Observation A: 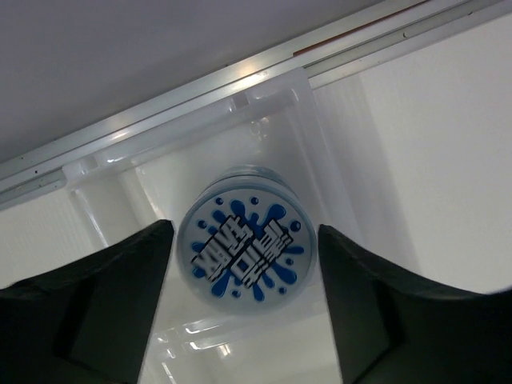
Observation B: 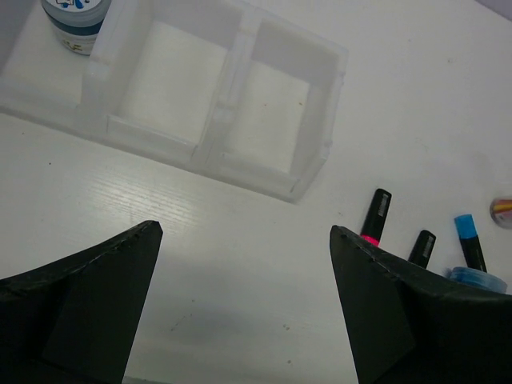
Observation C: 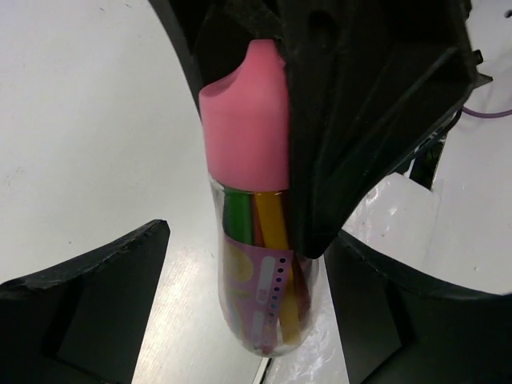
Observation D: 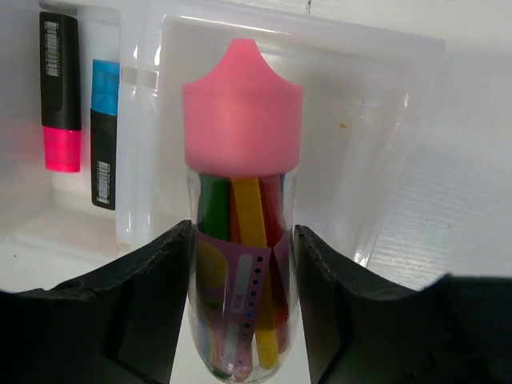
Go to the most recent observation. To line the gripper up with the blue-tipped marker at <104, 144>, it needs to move 10.0 cm left.
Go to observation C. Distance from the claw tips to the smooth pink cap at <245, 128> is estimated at 6.5 cm.
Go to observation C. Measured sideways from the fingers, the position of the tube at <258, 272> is 0.7 cm right.
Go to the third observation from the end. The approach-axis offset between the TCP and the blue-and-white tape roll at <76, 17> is 23.0 cm.
